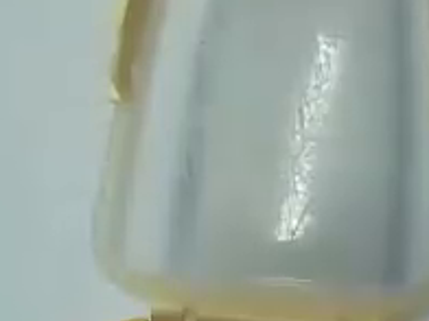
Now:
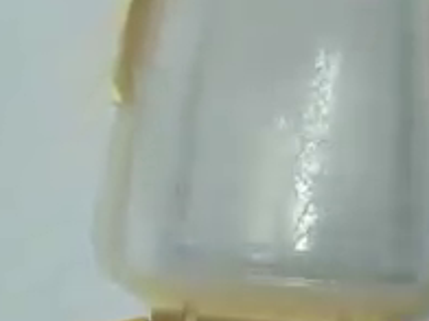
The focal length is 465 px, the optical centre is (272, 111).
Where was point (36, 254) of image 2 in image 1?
out of view
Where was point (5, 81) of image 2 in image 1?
out of view
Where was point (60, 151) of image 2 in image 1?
out of view
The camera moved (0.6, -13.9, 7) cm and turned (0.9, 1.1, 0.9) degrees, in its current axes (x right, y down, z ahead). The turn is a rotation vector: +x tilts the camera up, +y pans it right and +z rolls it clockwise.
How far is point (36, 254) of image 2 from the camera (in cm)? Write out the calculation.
In image 1: out of view, so can't triangulate
Depth by eye ≈ 19.7 cm
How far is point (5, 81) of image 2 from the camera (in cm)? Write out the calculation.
In image 1: out of view, so can't triangulate
Depth by eye ≈ 23.0 cm
